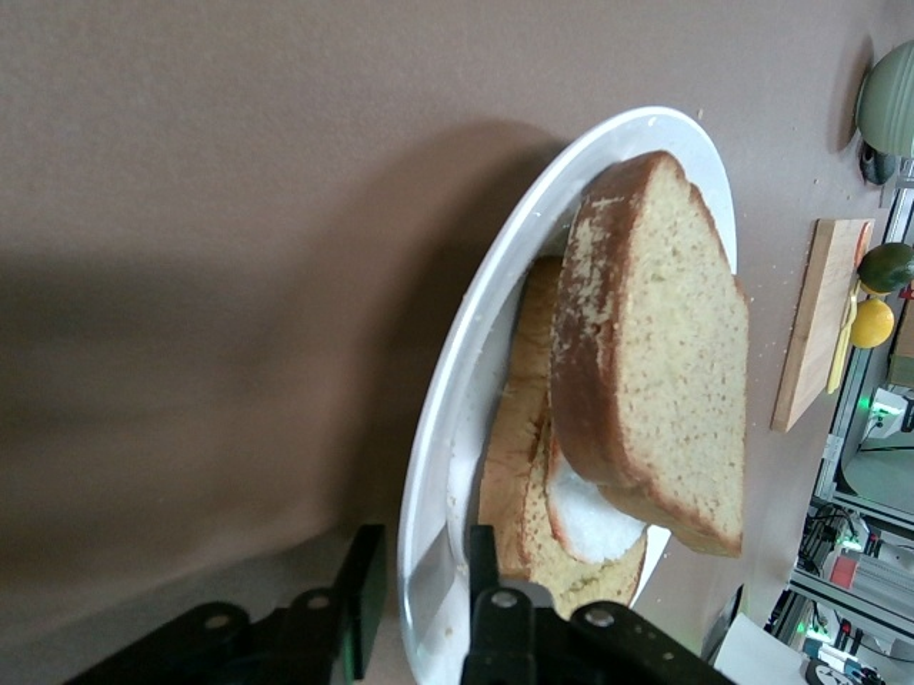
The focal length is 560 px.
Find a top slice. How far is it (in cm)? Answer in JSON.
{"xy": [651, 313], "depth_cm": 14.8}
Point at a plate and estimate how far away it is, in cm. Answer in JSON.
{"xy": [537, 239], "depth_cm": 15.0}
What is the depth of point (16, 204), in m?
0.09
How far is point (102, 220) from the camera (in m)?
0.09
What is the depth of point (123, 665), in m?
0.10
